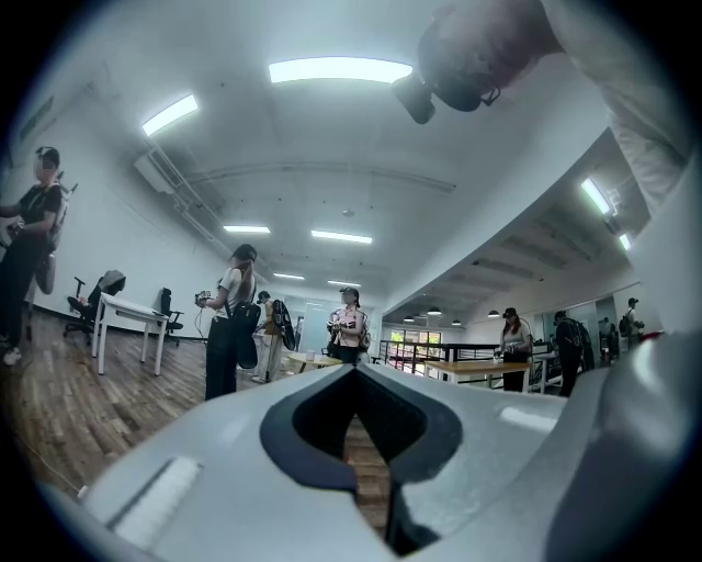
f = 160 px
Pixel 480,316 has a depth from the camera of 554 cm.
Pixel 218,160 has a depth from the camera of 203 cm.
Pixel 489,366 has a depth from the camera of 145 cm.
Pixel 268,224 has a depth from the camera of 409 cm.
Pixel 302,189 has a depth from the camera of 292 cm.
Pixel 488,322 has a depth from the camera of 532 cm.
